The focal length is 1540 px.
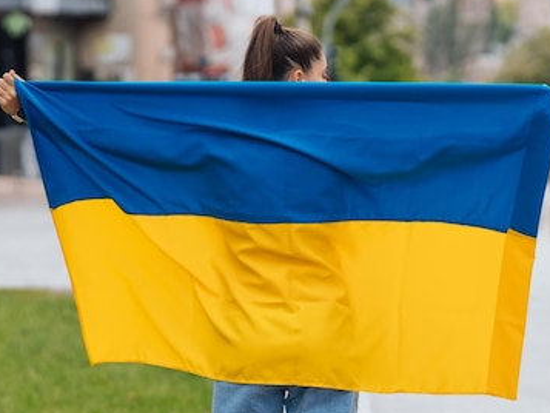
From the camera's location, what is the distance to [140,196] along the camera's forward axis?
15.8ft

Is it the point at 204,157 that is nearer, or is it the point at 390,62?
the point at 204,157

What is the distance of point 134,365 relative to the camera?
422 inches

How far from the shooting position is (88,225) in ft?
16.2

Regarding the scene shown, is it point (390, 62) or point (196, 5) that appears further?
point (390, 62)

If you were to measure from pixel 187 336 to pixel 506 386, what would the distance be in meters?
1.00

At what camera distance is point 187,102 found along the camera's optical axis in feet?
15.4

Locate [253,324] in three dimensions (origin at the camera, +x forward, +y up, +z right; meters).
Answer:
(4.48, -0.34, -0.06)

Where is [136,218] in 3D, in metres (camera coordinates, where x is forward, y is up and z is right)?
(4.85, -0.04, -0.44)

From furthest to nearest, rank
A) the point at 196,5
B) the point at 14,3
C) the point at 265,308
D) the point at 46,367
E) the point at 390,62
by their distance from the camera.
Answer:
the point at 390,62 > the point at 196,5 > the point at 14,3 > the point at 46,367 > the point at 265,308

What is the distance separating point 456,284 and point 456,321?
4.5 inches

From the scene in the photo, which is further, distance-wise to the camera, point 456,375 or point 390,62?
point 390,62

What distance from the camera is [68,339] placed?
11667mm

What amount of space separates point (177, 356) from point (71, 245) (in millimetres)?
535

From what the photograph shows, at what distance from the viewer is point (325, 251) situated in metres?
4.50

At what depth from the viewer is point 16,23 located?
130ft

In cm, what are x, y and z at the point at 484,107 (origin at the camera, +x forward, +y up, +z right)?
(466, 30, 64)

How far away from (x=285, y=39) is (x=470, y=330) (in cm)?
106

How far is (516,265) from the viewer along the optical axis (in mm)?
4758

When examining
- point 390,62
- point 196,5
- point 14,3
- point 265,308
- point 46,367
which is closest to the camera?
point 265,308

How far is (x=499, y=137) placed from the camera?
4.66m

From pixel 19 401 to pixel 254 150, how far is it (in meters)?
4.69

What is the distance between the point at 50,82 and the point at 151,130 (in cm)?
39
